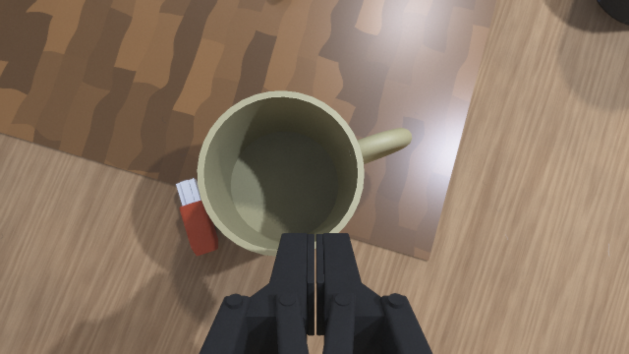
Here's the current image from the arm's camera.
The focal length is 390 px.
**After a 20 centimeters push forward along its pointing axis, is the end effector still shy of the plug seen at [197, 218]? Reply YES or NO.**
NO.

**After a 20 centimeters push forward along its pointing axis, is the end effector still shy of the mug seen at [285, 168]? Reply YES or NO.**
NO.

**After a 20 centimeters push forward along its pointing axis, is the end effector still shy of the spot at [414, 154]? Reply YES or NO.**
NO.

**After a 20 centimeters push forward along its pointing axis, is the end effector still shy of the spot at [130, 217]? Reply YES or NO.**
NO.

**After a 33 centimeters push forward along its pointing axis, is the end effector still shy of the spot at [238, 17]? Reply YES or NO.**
NO.

